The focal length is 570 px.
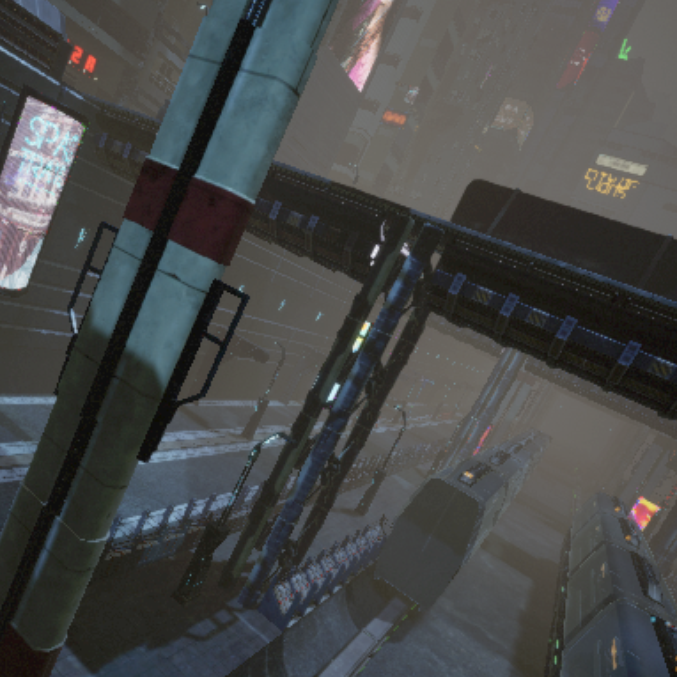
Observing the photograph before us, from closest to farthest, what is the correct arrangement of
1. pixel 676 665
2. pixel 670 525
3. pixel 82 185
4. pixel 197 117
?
pixel 197 117
pixel 676 665
pixel 82 185
pixel 670 525

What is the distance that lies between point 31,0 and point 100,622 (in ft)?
61.1

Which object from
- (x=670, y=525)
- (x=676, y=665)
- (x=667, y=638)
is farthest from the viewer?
(x=670, y=525)

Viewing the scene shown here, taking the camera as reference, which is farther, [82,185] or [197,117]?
[82,185]

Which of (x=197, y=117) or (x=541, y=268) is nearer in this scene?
(x=197, y=117)

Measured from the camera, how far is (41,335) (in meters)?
21.8

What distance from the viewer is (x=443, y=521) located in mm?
21880

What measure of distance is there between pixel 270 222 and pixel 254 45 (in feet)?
27.1

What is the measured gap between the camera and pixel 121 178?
22.3m

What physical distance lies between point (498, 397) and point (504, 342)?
95.1 feet

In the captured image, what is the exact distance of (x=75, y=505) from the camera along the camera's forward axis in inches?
375

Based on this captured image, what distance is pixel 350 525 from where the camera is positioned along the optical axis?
26.5 metres

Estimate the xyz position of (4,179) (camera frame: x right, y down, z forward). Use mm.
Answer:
(-11419, -5406, 18151)

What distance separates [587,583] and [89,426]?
24.4m

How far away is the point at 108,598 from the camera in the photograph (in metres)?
13.5

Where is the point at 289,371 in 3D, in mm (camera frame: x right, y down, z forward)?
(-3990, 2621, 43494)

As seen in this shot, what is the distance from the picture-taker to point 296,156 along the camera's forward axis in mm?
51869

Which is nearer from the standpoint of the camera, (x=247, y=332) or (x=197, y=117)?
(x=197, y=117)

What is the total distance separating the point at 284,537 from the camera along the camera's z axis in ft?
52.2

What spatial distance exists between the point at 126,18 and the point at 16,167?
1687cm

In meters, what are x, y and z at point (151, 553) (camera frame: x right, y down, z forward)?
(-5.52, 6.35, 15.67)

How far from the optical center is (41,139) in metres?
18.9

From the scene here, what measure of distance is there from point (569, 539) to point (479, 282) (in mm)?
28516
